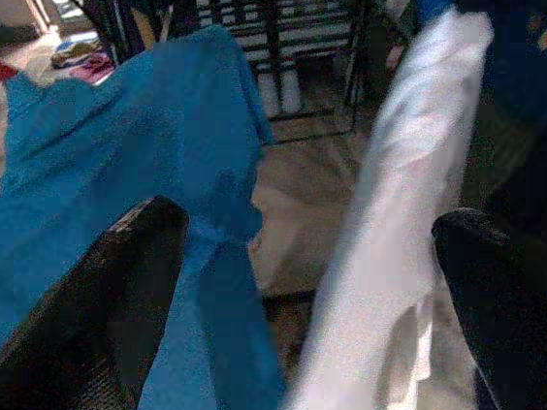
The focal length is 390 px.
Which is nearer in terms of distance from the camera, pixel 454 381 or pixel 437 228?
pixel 437 228

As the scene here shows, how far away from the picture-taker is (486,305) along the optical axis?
0.080 meters

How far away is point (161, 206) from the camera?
93 mm

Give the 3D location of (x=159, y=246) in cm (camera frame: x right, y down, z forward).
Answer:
(-2.4, 0.9, 8.4)

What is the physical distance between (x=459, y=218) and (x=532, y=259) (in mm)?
25

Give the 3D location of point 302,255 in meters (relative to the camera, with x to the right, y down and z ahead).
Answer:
(0.073, 0.128, 0.999)

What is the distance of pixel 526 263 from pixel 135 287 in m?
0.071

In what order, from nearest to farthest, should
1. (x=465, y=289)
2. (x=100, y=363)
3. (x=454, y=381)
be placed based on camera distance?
(x=100, y=363)
(x=465, y=289)
(x=454, y=381)

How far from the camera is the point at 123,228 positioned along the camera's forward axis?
7.9 cm

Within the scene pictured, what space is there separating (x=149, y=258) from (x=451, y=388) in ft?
2.875

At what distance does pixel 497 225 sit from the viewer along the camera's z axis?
0.277 ft

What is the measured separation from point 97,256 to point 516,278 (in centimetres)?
7.6

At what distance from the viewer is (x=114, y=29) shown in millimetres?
673

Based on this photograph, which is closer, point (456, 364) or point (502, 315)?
point (502, 315)

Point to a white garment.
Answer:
[395,233]

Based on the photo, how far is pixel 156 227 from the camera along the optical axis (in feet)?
0.276

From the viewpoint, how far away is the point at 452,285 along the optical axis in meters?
0.097

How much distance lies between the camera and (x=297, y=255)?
100.1 cm
